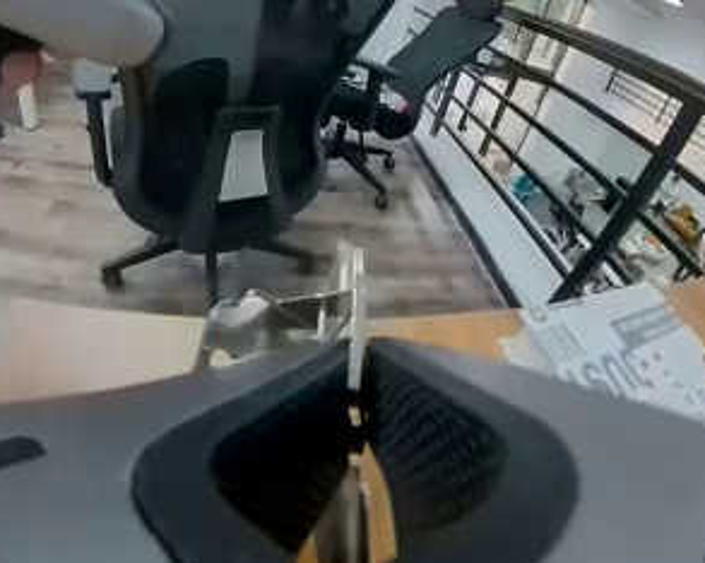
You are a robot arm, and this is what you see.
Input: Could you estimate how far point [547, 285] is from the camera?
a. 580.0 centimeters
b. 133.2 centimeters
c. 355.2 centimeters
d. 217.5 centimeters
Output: b. 133.2 centimeters
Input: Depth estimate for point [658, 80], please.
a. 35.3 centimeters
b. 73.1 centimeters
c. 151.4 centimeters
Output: b. 73.1 centimeters
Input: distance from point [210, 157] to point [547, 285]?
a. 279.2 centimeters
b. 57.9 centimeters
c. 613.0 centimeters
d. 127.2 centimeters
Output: d. 127.2 centimeters
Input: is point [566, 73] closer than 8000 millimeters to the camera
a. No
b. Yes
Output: b. Yes
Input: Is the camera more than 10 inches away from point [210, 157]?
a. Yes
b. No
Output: a. Yes
